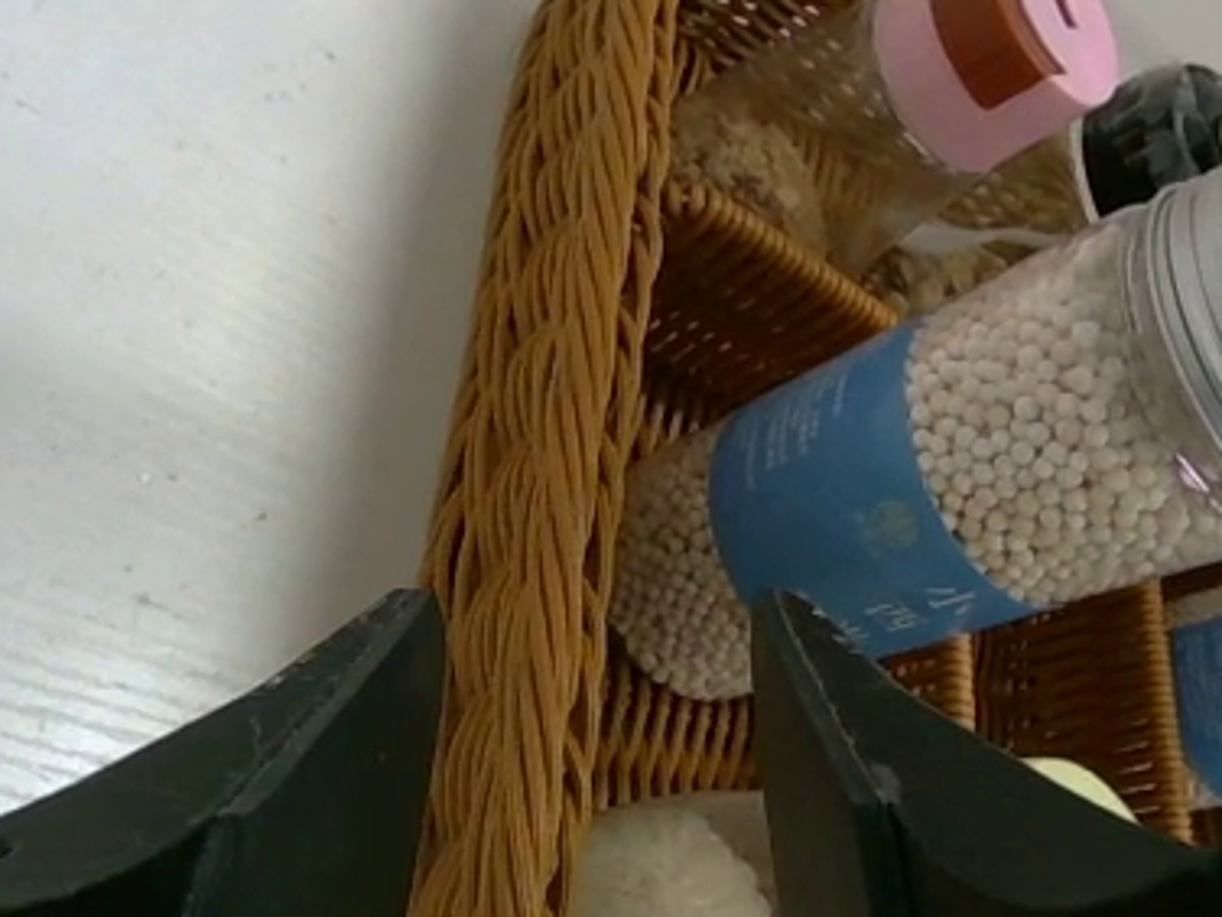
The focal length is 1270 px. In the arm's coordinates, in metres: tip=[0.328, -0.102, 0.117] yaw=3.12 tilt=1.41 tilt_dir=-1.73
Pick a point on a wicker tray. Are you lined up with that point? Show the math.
Wicker tray: at (638, 304)
Going straight down, the gripper lands at: (225, 782)
Gap right in the image ≈ 0.040 m
Gap up in the image ≈ 0.085 m
Image right, in the arm's axes = (cos(yaw), sin(yaw)) = (cos(3.12), sin(3.12)) = (-1.000, 0.022)
Image up, in the arm's axes = (-sin(yaw), cos(yaw)) = (-0.022, -1.000)
Move = gap right * image right + gap up * image up = 0.040 * (-1.000, 0.022) + 0.085 * (-0.022, -1.000) = (-0.042, -0.084) m
Target = tip + move = (0.328, -0.102) + (-0.042, -0.084) = (0.286, -0.186) m
Length of the move = sqrt((-0.042)^2 + (-0.084)^2) = 0.094 m
Lined up (within 0.02 m)? 0.094 >= 0.02, so no
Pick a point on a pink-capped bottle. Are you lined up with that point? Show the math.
Pink-capped bottle: at (846, 131)
Going straight down, the gripper lands at: (225, 782)
Gap right in the image ≈ 0.093 m
Gap up in the image ≈ 0.150 m
Image right, in the arm's axes = (cos(yaw), sin(yaw)) = (cos(3.12), sin(3.12)) = (-1.000, 0.022)
Image up, in the arm's axes = (-sin(yaw), cos(yaw)) = (-0.022, -1.000)
Move = gap right * image right + gap up * image up = 0.093 * (-1.000, 0.022) + 0.150 * (-0.022, -1.000) = (-0.096, -0.148) m
Target = tip + move = (0.328, -0.102) + (-0.096, -0.148) = (0.232, -0.250) m
Length of the move = sqrt((-0.096)^2 + (-0.148)^2) = 0.176 m
Lined up (within 0.02 m)? 0.176 >= 0.02, so no
